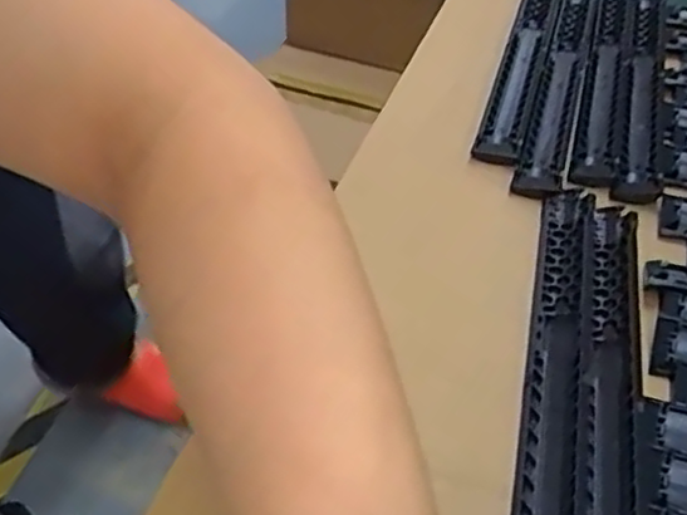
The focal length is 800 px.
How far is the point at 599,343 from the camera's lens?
1.062 feet

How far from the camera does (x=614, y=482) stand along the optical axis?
281 mm

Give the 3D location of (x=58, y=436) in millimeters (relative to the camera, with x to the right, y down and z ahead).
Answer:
(-391, 247, 1170)

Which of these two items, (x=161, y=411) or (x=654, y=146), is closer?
(x=654, y=146)

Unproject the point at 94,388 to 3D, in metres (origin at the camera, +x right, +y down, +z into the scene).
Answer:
(-0.340, 0.180, 1.160)

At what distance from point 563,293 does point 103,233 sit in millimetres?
624

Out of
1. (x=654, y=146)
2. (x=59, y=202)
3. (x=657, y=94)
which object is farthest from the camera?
(x=59, y=202)

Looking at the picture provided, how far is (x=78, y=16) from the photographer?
216 mm

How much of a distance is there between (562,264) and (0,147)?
234mm

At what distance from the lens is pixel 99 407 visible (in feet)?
3.86

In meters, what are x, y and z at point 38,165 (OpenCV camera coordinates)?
(-0.082, -0.025, 0.228)

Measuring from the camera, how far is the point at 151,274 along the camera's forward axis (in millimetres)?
223

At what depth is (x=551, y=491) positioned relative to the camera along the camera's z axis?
0.912 ft

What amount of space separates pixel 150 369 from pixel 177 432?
9.6 centimetres

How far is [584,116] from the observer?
44.7 centimetres

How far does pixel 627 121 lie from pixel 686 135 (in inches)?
1.36

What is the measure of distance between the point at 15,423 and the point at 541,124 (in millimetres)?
933

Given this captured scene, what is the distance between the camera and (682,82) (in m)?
0.47

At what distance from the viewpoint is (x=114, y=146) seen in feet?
0.71

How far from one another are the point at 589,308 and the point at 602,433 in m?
0.06

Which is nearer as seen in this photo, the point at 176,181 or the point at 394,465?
the point at 394,465

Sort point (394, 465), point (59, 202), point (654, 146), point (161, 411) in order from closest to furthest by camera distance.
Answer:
point (394, 465)
point (654, 146)
point (59, 202)
point (161, 411)

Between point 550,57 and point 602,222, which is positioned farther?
point 550,57
